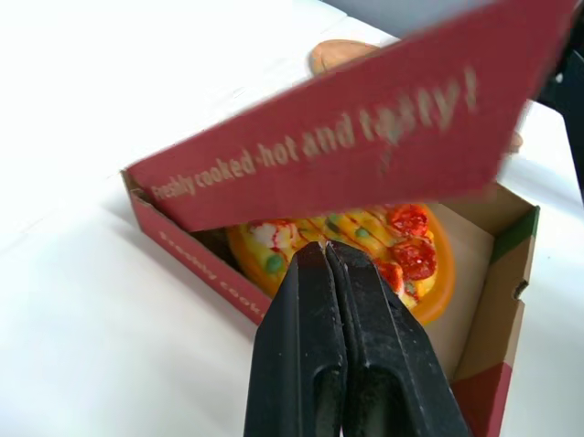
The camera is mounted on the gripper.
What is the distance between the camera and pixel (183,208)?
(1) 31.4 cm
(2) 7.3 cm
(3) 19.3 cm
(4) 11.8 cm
(3) 19.3 cm
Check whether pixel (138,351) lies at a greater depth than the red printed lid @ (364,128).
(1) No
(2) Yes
(2) Yes
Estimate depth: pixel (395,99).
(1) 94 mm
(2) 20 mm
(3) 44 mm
(1) 94 mm
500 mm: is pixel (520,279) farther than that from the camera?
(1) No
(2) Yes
(1) No
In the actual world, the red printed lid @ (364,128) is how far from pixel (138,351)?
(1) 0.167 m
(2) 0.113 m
(1) 0.167 m
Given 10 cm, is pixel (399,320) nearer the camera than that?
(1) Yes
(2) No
(1) Yes
